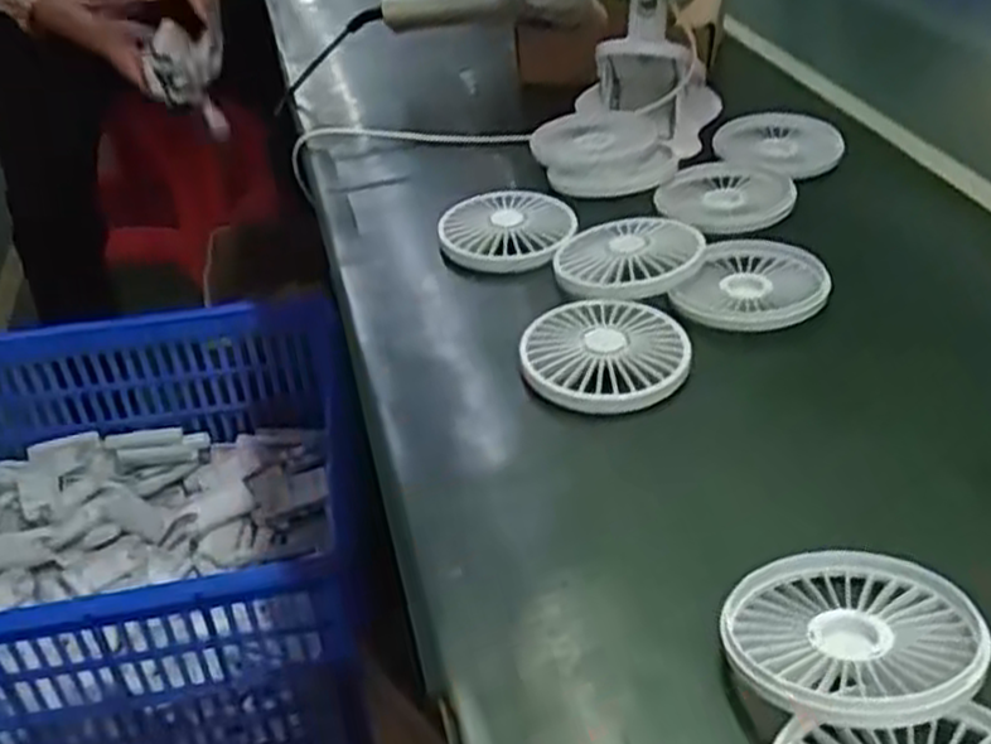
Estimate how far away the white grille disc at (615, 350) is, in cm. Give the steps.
Opposite edges: (519, 357), (691, 357)
Actual size ≈ 9.2 cm
Apparent size = 691 - 519 = 172 px
Focal length ≈ 960 px
Distance from the camera = focal length × actual size / apparent size = 960 × 9.2 / 172 = 51.3 cm
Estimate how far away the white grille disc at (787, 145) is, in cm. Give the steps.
Opposite edges: (721, 125), (840, 158)
Actual size ≈ 9.2 cm
Apparent size = √((840 - 721)² + (158 - 125)²) = 123 px
Distance from the camera = focal length × actual size / apparent size = 960 × 9.2 / 123 = 71.8 cm
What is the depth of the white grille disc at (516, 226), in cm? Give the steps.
Opposite edges: (437, 230), (577, 230)
Actual size ≈ 9.1 cm
Apparent size = 577 - 437 = 140 px
Distance from the camera = focal length × actual size / apparent size = 960 × 9.1 / 140 = 62.4 cm
